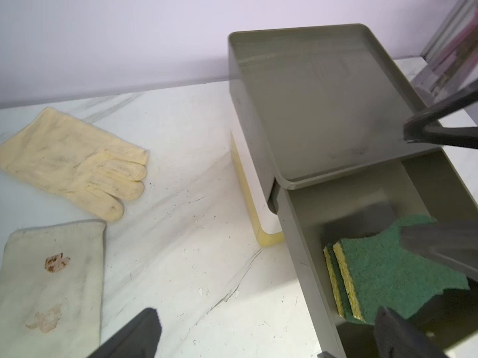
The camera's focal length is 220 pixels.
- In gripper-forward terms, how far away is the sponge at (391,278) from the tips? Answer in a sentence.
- The approach-axis offset between the TCP and the sponge at (391,278) is 78 millimetres.
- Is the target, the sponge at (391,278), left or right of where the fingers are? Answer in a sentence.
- To line up with the sponge at (391,278), the gripper must shift right.
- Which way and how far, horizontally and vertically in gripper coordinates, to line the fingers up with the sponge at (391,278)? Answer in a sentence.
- To center the sponge at (391,278) on the tool axis, the gripper moves 104 millimetres right and 59 millimetres down.
